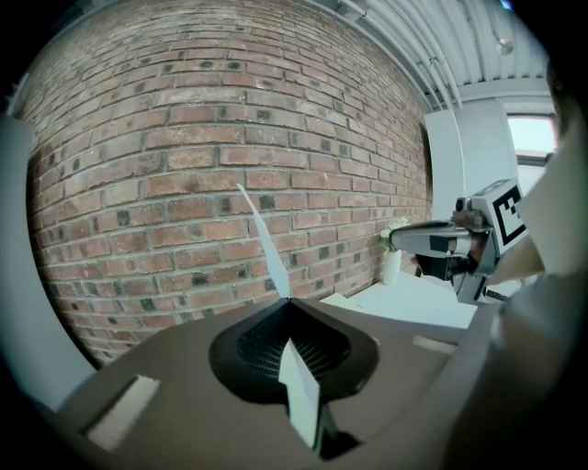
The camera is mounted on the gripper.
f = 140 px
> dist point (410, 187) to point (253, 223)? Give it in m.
approximately 0.963 m
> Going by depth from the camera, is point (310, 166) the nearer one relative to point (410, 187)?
yes
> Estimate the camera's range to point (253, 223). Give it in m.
approximately 0.341 m
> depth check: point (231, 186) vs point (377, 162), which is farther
point (377, 162)
